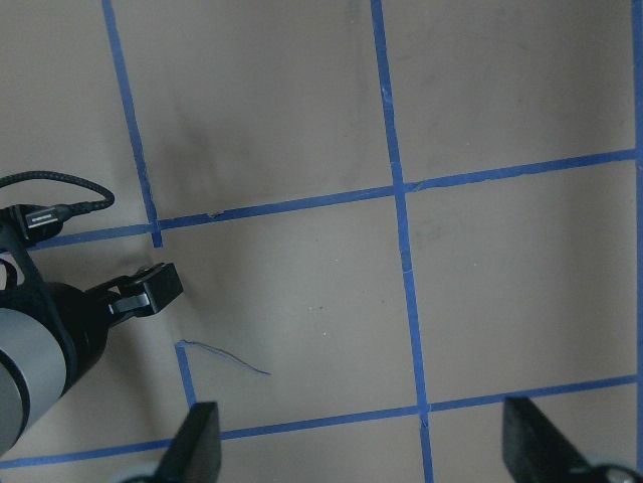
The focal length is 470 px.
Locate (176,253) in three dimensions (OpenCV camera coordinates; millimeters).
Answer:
(-147, 10, 468)

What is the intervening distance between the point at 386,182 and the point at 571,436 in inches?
13.77

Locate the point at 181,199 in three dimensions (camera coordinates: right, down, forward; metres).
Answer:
(-0.139, -0.042, 0.458)

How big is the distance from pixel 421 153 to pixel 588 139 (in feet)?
0.530

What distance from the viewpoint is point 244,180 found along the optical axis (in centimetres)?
45.5

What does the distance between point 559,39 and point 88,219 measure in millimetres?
480

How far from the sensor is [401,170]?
454 mm

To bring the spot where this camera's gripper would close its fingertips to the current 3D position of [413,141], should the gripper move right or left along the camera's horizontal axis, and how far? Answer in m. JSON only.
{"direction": "right", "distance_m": 0.075}

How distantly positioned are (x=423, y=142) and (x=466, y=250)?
11.6 cm

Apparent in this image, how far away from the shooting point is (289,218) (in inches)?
18.23

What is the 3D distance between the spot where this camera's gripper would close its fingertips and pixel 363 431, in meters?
0.381

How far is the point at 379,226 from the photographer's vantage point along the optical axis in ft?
1.526

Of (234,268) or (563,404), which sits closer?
(234,268)

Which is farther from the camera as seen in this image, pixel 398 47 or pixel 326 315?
pixel 326 315

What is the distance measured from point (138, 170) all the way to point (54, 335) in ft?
0.643

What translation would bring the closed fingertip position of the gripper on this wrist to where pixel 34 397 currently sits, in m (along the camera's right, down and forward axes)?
(-0.185, 0.035, 0.118)

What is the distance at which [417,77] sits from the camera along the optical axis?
17.18 inches

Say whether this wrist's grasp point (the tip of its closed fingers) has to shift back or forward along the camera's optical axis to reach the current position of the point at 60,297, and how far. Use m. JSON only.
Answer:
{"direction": "forward", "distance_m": 0.172}

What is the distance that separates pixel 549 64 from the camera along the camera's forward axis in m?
0.434

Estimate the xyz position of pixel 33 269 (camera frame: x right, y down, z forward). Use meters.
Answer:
(-0.192, 0.017, 0.309)

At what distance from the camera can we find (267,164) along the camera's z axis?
452 mm

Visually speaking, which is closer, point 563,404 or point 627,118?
point 627,118

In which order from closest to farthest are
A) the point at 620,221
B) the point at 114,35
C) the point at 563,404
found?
1. the point at 114,35
2. the point at 620,221
3. the point at 563,404

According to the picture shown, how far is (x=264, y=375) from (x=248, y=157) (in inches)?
8.98

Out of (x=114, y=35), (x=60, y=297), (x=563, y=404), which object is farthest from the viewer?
(x=563, y=404)

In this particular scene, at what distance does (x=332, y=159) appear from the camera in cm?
45.1

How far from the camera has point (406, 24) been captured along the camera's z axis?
0.427m
